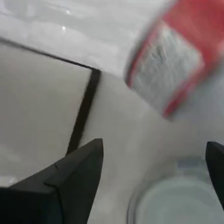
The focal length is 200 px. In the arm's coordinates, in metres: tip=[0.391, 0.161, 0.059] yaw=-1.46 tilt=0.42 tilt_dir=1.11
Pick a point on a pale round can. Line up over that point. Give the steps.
Pale round can: pixel (180, 199)
Spot straight below the gripper: (177, 126)
Offset right in the picture ≈ 0.009 m
Offset up in the picture ≈ -0.044 m
Picture right, in the arm's axes = (cos(yaw), sin(yaw)) = (cos(-1.46), sin(-1.46)) = (0.111, -0.994)
Picture up, in the arm's axes = (-sin(yaw), cos(yaw)) = (0.994, 0.111)
Move = offset right × picture right + offset up × picture up = 0.009 × (0.111, -0.994) + (-0.044) × (0.994, 0.111) = (-0.043, -0.014) m
Goal = tip + move = (0.391, 0.161) + (-0.043, -0.014) = (0.348, 0.147) m
Distance to move = √((-0.043)² + (-0.014)²) = 0.045 m
Lined up before moving (within 0.02 m)? 0.045 ≥ 0.02, so no
